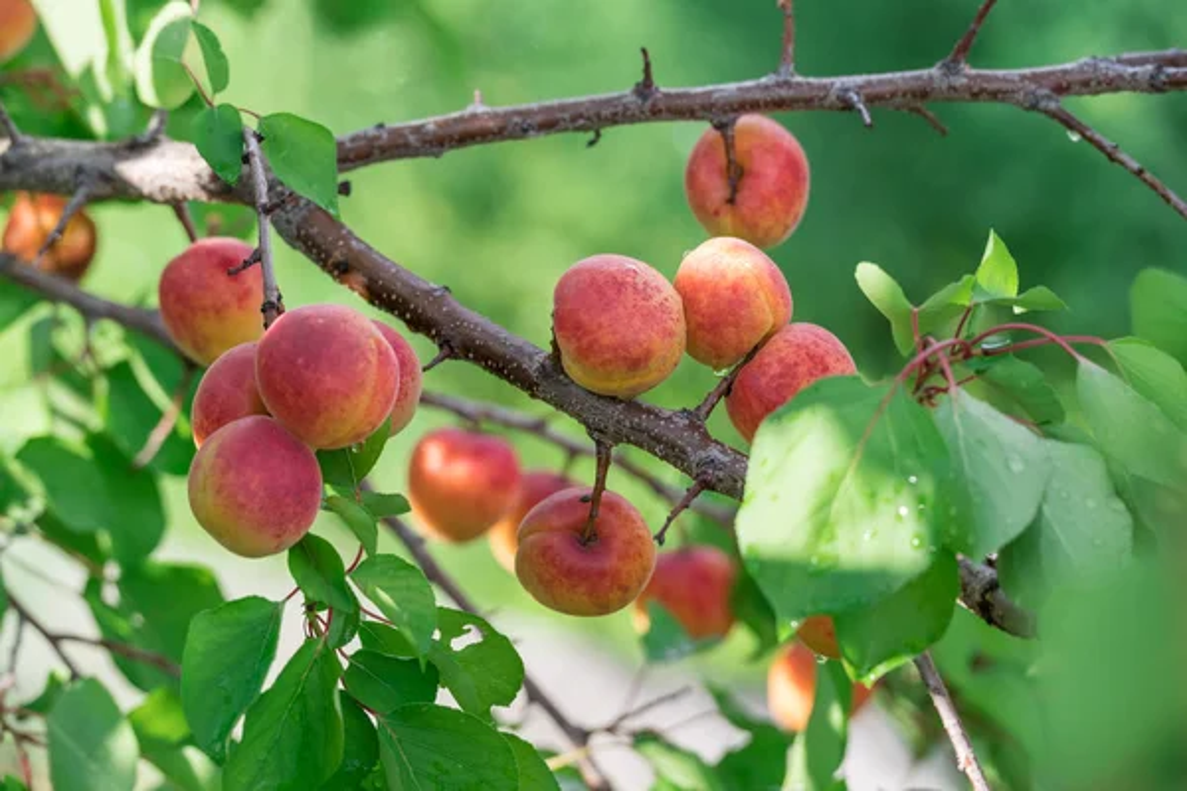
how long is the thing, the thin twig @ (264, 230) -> 64 mm
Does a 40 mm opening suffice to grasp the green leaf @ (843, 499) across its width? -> no
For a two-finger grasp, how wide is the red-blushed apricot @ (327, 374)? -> 43 mm
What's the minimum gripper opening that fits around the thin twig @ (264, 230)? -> 3 mm
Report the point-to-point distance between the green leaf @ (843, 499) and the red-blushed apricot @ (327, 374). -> 172 mm
